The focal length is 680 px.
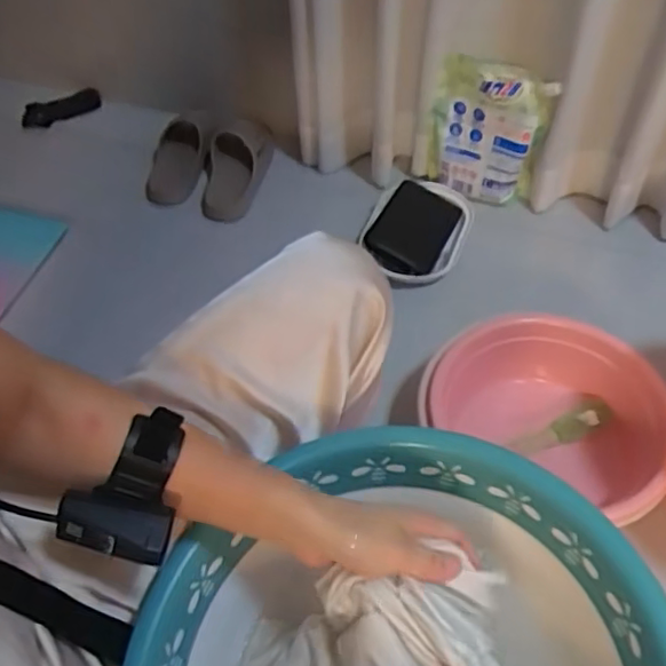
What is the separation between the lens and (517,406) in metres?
1.024

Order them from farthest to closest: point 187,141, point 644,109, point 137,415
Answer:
1. point 187,141
2. point 644,109
3. point 137,415

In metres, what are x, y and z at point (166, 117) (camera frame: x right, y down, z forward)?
(-0.372, -0.482, 1.513)

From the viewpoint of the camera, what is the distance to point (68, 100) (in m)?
1.512

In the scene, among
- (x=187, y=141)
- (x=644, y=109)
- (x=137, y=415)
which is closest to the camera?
(x=137, y=415)

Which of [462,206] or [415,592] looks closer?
[415,592]

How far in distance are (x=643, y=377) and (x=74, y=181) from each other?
1.104 m

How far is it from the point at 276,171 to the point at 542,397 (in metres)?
0.708

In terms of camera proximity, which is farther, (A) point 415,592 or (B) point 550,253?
(B) point 550,253

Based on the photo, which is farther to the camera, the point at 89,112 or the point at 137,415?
the point at 89,112

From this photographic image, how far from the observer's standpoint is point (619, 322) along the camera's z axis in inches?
43.54

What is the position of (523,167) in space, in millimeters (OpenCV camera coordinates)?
(342, -297, 1214)

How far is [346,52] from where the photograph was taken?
124.9 cm

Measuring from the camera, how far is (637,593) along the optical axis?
1.557 ft

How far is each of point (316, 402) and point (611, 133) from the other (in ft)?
3.155

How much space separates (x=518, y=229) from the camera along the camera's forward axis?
48.91 inches

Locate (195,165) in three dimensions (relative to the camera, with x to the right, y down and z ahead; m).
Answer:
(-0.284, -0.345, 1.391)

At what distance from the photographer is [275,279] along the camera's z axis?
21.80 inches

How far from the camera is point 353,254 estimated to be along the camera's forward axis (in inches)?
22.13

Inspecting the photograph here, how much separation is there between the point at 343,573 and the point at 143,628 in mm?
144

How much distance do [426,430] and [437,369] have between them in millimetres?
481

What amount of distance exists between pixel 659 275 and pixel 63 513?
41.43 inches

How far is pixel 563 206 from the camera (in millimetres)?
1269
